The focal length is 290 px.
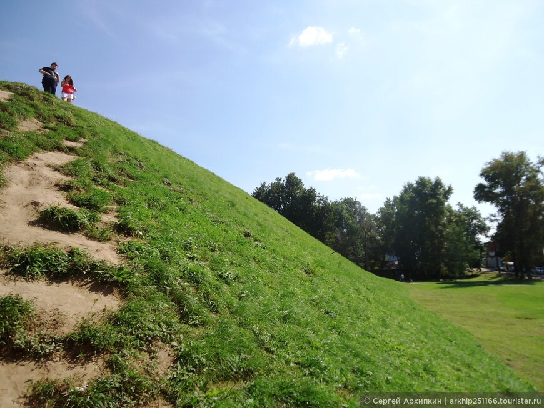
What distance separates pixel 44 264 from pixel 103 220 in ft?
8.45

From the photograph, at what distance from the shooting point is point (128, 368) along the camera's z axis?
14.5ft

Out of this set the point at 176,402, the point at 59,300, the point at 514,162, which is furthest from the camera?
the point at 514,162

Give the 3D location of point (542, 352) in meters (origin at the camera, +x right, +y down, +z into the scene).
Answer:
(10.67, 5.84, 11.27)

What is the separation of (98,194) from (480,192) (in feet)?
227

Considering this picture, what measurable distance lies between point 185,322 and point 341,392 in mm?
3388

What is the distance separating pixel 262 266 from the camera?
1039 centimetres

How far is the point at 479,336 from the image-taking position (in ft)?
45.6

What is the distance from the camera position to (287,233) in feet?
60.4

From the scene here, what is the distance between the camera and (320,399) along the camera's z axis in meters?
5.03

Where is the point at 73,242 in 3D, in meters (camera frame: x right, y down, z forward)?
(-4.69, 0.92, 6.75)

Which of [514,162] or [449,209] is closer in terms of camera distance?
[514,162]

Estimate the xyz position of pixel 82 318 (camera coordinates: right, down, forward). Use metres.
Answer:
(-3.27, 1.98, 4.93)

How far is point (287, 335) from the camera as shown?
6832 millimetres

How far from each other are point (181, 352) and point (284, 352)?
7.45ft

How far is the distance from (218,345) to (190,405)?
4.09ft

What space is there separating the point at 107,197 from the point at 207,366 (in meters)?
6.69

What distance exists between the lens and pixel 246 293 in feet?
25.7

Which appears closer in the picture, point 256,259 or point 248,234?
point 256,259

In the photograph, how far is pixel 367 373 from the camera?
6.39 m

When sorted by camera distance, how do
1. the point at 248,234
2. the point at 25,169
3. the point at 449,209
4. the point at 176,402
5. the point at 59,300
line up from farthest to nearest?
the point at 449,209
the point at 248,234
the point at 25,169
the point at 59,300
the point at 176,402

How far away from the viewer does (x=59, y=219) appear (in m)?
7.26

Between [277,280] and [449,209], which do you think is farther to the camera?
[449,209]
